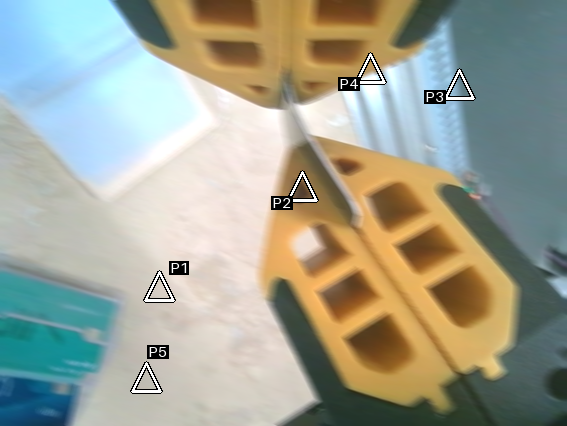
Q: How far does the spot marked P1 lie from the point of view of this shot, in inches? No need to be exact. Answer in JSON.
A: {"answer_in": 12}
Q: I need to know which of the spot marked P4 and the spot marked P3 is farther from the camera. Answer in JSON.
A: {"answer": "spot marked P3"}
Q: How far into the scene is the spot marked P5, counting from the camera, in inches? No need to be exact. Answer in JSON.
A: {"answer_in": 14}
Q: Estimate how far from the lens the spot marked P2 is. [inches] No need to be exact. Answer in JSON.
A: {"answer_in": 3}
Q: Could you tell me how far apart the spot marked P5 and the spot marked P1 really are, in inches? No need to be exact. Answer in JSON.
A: {"answer_in": 4}
